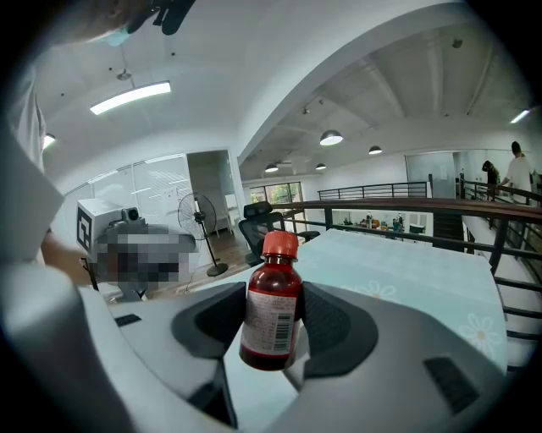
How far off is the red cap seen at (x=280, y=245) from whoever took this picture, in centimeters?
10.2
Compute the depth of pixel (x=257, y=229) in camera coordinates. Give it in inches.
56.0
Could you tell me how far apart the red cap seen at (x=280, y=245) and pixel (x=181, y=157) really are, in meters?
2.998
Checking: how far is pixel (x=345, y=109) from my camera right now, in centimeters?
289.6
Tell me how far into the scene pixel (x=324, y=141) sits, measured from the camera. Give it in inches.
97.2
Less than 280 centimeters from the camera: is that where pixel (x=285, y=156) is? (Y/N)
N.
